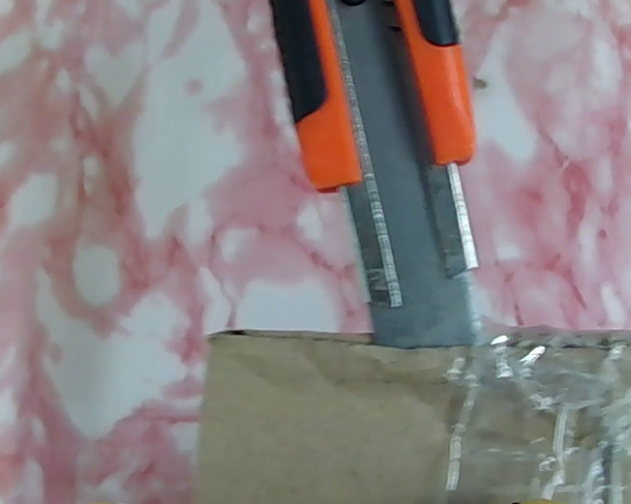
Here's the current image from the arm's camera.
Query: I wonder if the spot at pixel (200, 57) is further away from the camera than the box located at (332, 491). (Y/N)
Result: Y
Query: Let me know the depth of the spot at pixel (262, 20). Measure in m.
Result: 0.322 m
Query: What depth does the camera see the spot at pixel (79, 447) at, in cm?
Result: 26.9 cm
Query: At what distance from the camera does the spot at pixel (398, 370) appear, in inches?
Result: 4.4 in
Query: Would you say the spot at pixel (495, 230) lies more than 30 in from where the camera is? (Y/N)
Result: N
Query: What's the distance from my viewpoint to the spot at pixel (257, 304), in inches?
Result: 10.9 in
